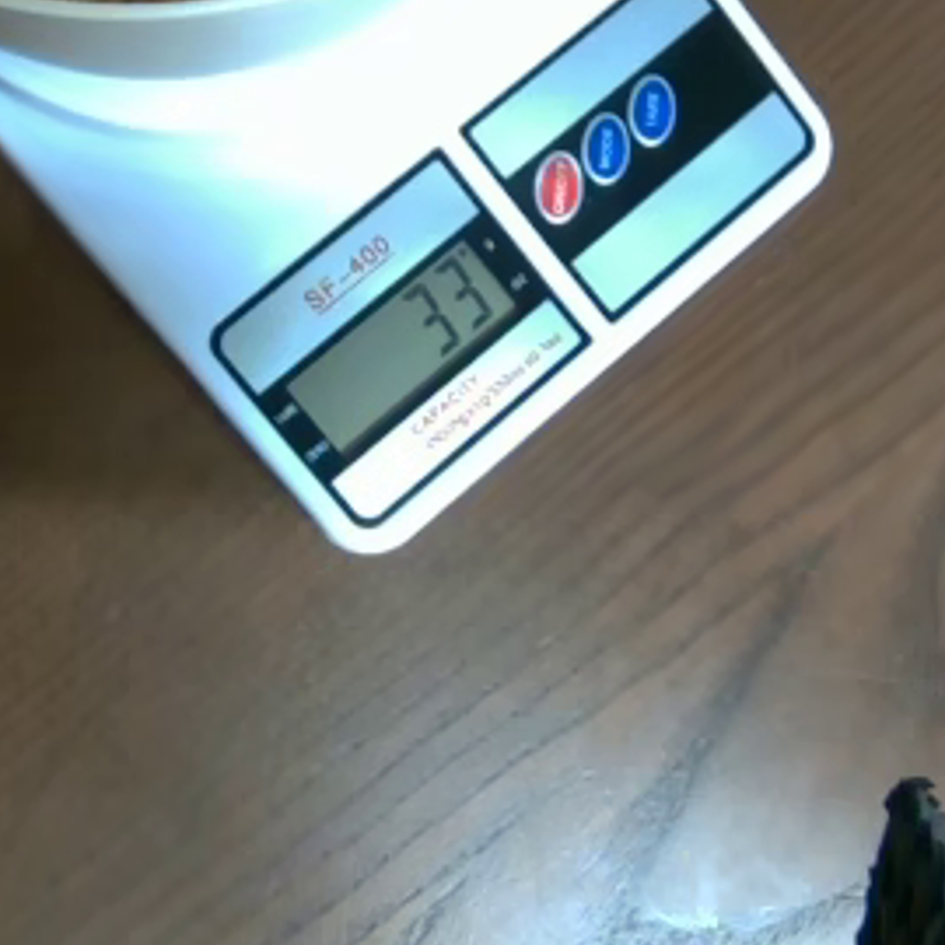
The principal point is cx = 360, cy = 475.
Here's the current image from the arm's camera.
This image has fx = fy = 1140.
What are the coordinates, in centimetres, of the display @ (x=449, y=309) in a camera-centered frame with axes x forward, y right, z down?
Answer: (25.3, 1.9, -3.6)
